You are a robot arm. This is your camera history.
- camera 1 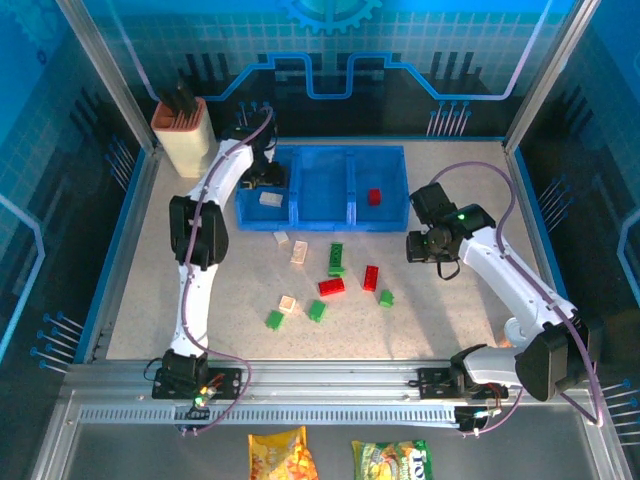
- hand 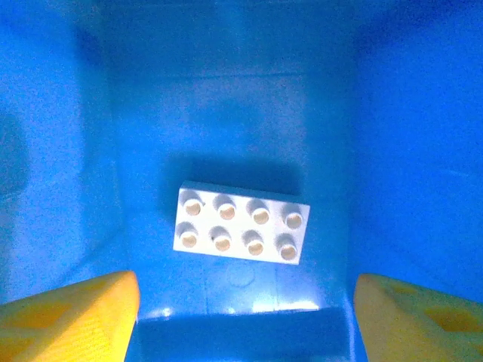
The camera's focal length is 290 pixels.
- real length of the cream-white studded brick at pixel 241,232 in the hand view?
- I make the cream-white studded brick at pixel 241,232 in the hand view about 6.4 cm.
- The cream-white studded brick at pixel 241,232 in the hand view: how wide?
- Around 3.1 cm, I'd say.
